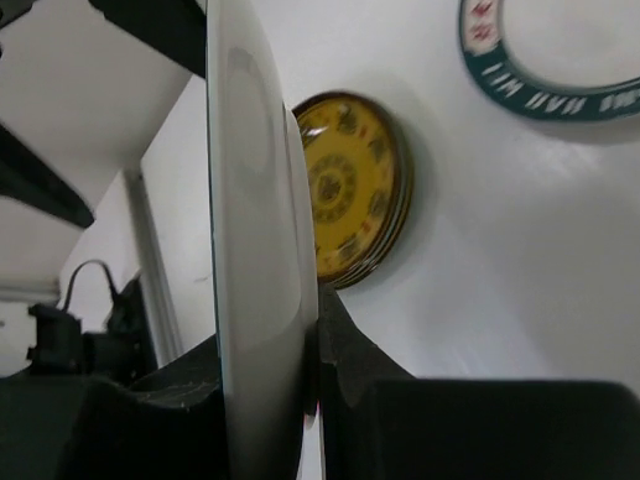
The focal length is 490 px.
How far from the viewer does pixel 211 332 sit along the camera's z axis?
1.645ft

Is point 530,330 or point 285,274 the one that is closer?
point 285,274

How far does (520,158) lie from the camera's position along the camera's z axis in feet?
0.957

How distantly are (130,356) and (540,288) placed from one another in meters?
0.473

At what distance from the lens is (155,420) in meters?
0.044

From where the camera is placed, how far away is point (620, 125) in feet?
0.835

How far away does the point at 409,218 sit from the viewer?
13.56 inches

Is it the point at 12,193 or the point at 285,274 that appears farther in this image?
the point at 12,193

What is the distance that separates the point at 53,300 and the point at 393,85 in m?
0.747

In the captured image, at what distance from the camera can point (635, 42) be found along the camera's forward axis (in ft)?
0.828

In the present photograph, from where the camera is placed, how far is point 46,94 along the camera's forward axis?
0.609 metres

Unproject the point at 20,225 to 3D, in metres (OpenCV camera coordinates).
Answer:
(-0.474, -0.022, 0.759)

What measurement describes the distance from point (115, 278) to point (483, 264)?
55.3 centimetres

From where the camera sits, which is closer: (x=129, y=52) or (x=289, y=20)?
(x=289, y=20)

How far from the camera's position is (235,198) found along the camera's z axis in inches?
3.23

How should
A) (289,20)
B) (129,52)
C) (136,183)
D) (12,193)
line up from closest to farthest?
(12,193) < (289,20) < (129,52) < (136,183)

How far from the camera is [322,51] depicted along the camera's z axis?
0.444m

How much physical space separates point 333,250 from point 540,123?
0.164m

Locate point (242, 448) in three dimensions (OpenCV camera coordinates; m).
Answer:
(-0.012, 0.032, 0.074)

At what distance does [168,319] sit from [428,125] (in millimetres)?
382

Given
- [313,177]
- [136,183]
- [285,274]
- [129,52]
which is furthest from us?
[136,183]

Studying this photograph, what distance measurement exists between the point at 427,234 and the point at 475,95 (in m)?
0.098

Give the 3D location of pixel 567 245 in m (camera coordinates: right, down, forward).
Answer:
(0.135, 0.003, 0.265)
